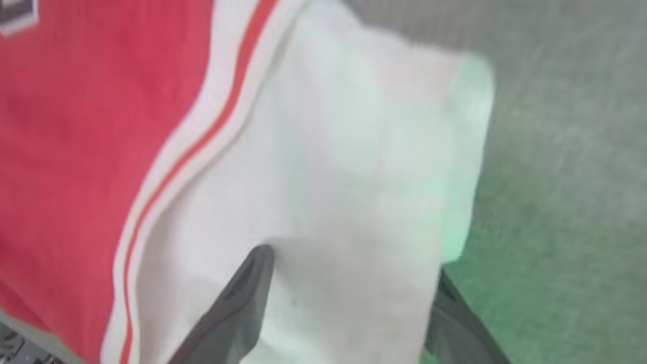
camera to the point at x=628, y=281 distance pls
3.5 inches
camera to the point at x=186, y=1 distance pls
4.5 inches
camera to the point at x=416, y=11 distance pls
3.8 inches
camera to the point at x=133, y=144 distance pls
5.2 inches
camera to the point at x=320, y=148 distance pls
4.1 inches
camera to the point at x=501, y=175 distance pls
3.8 inches
